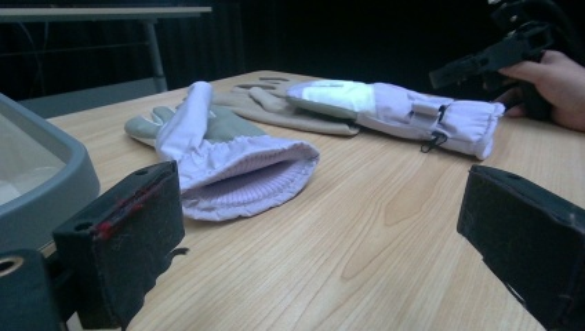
Which is the far one, pixel 133,299 or pixel 62,39? Reply in plain English. Answer: Farther: pixel 62,39
How far does pixel 116,163 lie from the point of view of this shot? Measure in cm. Reply in plain English. Answer: It's 29.4 centimetres away.
Can you tell how far pixel 57,159 is from the camera? Measure in cm. Reply in plain English. Answer: Roughly 12.6 centimetres from the viewpoint.
Find the distance between pixel 318,55 and the camera. Measure in cm. Reply in plain English. Answer: Depth: 79.2 centimetres.
For this image, determine the depth of pixel 77,130. Measure in cm. Reply in plain English. Answer: 37.9 centimetres, roughly.
Tell me the distance from the camera to pixel 384,98. Measure in cm. Reply in plain English. Answer: The camera is 33.3 centimetres from pixel 384,98.
